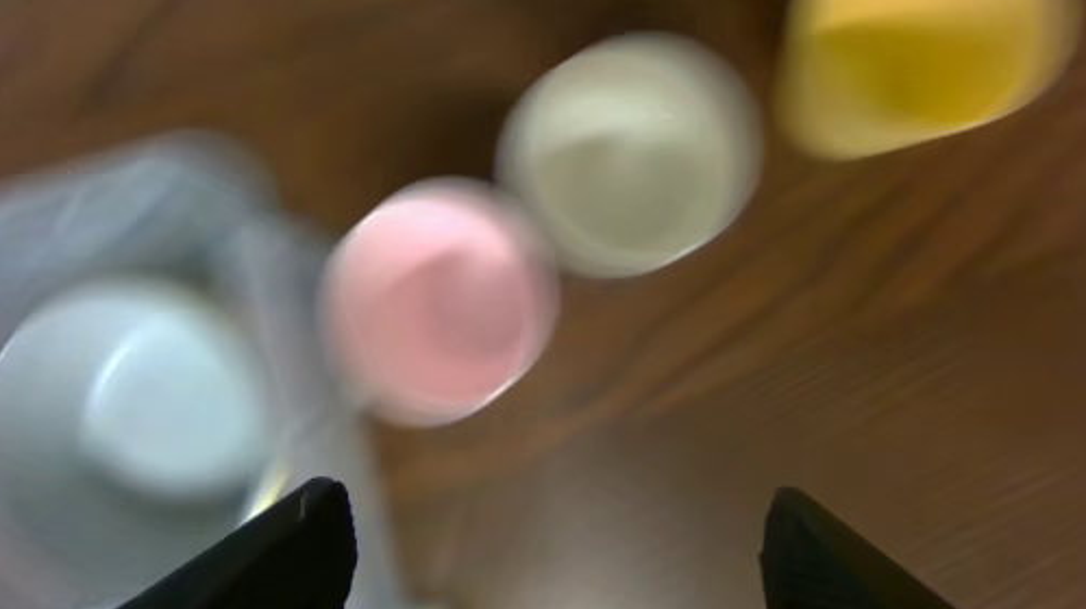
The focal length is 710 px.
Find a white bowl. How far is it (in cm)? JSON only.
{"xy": [122, 446], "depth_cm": 31.9}
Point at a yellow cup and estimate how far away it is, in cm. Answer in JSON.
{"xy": [934, 18], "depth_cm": 24.8}
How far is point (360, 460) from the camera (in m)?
0.328
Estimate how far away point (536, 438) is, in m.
0.320
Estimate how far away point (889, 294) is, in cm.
30.5
